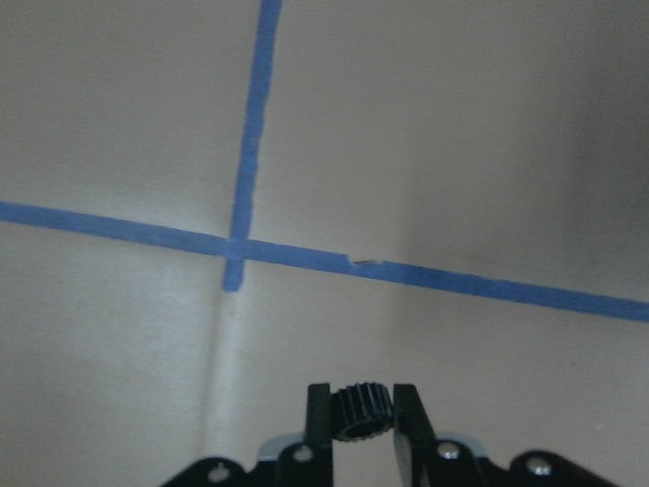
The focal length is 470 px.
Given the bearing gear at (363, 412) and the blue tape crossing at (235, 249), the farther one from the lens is the blue tape crossing.
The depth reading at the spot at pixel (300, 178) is 22.9 cm.
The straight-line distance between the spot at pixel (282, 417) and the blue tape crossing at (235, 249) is 8.9 cm.
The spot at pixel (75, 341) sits 23.8 cm from the camera.
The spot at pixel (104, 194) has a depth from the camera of 23.2 cm.
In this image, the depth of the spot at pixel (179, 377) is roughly 23.9 cm.
